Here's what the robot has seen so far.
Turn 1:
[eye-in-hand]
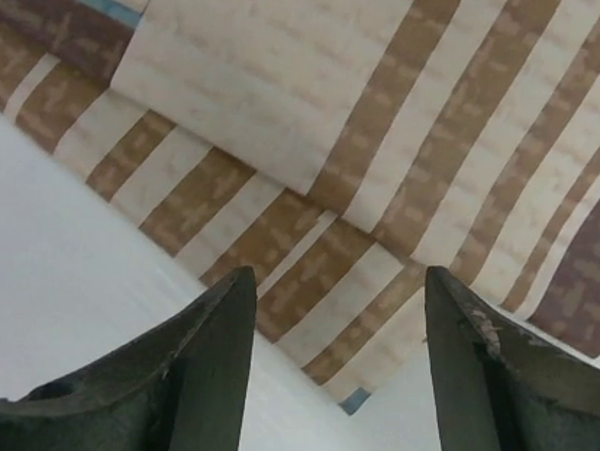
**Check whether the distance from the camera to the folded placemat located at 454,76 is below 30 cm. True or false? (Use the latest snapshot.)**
True

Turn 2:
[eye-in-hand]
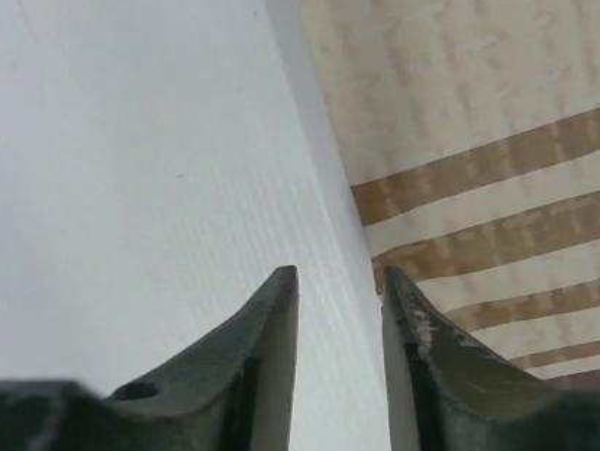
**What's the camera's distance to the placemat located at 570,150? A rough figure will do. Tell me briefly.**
Somewhere near 15 cm.

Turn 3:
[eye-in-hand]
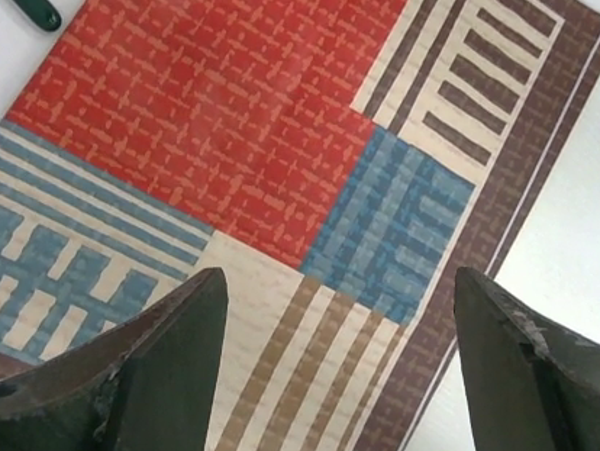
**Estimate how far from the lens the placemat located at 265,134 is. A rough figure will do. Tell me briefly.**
34 cm.

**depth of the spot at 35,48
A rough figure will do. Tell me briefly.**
Estimated at 31 cm.

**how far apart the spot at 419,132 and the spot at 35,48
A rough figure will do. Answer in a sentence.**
I'd say 23 cm.

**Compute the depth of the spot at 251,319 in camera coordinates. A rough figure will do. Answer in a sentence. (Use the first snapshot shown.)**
The depth is 14 cm.

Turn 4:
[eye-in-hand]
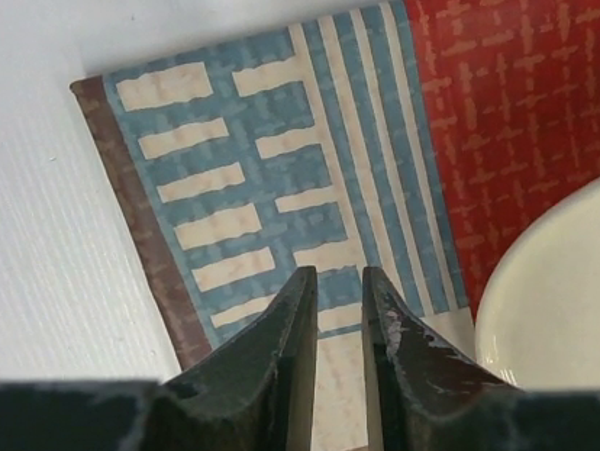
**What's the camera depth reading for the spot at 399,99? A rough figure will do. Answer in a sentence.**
I'd say 21 cm.

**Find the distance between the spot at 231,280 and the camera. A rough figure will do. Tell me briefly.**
Depth: 23 cm.

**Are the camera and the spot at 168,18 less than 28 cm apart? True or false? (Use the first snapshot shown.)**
True

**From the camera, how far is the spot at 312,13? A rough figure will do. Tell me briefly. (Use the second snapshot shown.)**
Estimated at 17 cm.

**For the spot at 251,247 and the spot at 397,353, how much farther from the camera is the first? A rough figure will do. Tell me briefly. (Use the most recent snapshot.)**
Around 14 cm, I think.

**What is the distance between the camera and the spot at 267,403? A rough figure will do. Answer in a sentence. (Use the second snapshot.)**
I'd say 9 cm.

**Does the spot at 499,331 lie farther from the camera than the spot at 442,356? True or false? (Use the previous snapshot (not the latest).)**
False

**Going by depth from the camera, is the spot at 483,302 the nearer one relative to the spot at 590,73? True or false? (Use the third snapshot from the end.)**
False

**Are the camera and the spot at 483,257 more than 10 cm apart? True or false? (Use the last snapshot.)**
True

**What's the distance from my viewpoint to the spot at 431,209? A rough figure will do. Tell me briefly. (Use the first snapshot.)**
Maybe 17 cm.

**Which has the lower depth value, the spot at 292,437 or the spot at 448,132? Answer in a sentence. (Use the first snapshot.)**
That would be the spot at 448,132.

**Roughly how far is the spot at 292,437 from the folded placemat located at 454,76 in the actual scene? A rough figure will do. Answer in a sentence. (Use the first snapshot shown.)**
It's about 13 cm.

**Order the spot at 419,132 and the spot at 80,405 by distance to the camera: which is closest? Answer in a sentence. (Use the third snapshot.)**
The spot at 80,405 is the nearer one.

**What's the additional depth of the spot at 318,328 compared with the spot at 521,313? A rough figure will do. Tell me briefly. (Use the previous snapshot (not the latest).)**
About 24 cm further away.

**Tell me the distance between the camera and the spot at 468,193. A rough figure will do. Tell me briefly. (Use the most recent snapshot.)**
22 cm from the camera.

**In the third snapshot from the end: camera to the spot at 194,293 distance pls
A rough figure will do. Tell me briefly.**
Roughly 22 cm.

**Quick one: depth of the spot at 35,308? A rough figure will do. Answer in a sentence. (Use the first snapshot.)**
That's 19 cm.

